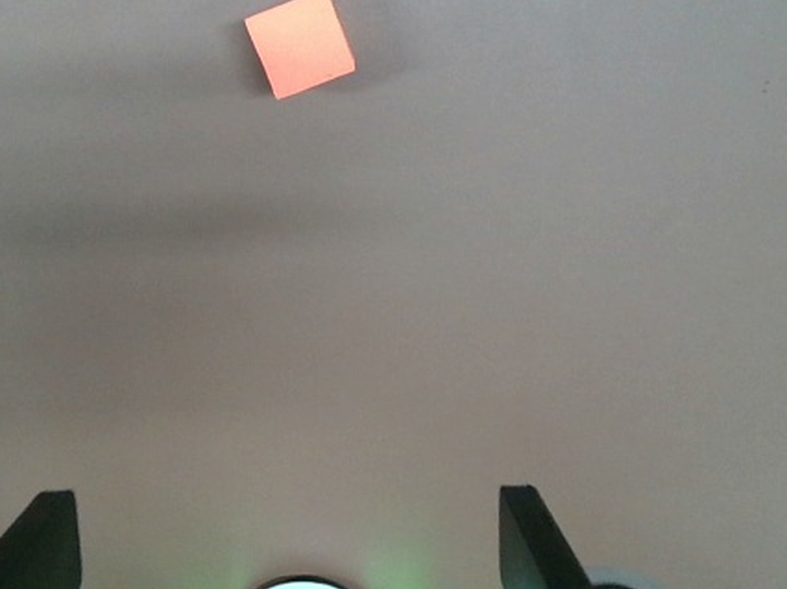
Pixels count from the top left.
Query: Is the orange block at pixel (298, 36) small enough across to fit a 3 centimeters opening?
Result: No
